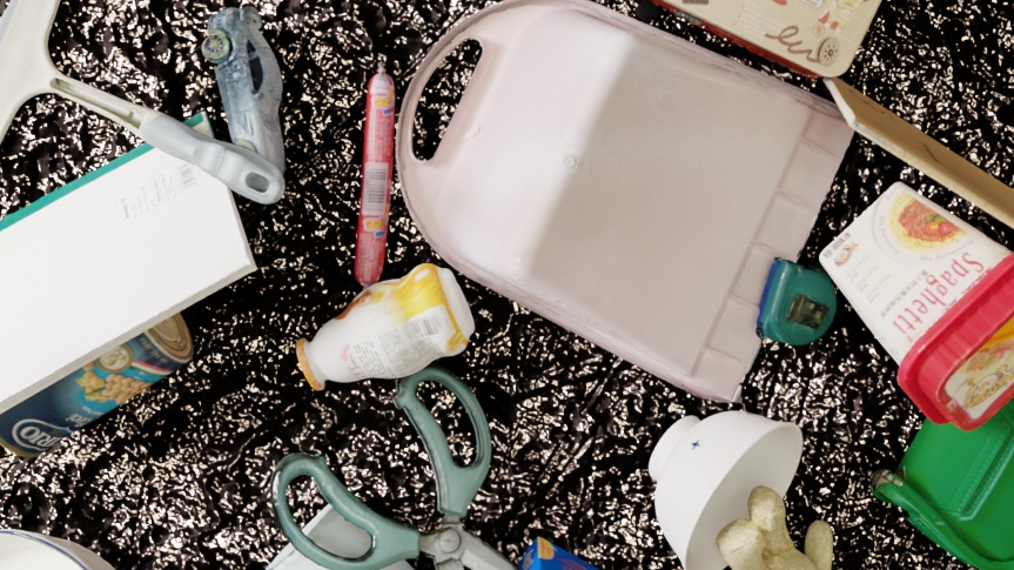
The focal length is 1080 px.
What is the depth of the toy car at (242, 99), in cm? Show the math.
Endpoints: (225, 7), (282, 174)
Physical size ≈ 11.3 cm
Size in pixels = √((282 − 225)² + (174 − 7)²) = 176 px
Distance = focal length × physical size / size in pixels = 1080 × 11.3 / 176 = 69.3 cm
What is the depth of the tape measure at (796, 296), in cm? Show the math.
Endpoints: (810, 268), (786, 344)
Physical size ≈ 5.4 cm
Size in pixels = √((810 − 786)² + (344 − 268)²) = 80 px
Distance = focal length × physical size / size in pixels = 1080 × 5.4 / 80 = 72.9 cm
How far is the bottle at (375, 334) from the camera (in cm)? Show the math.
Endpoints: (300, 369), (464, 294)
Physical size ≈ 11.6 cm
Size in pixels = √((464 − 300)² + (369 − 294)²) = 180 px
Distance = focal length × physical size / size in pixels = 1080 × 11.6 / 180 = 69.6 cm
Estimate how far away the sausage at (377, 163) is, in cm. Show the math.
Endpoints: (382, 66), (366, 285)
Physical size ≈ 14.6 cm
Size in pixels = √((382 − 366)² + (285 − 66)²) = 220 px
Distance = focal length × physical size / size in pixels = 1080 × 14.6 / 220 = 71.7 cm
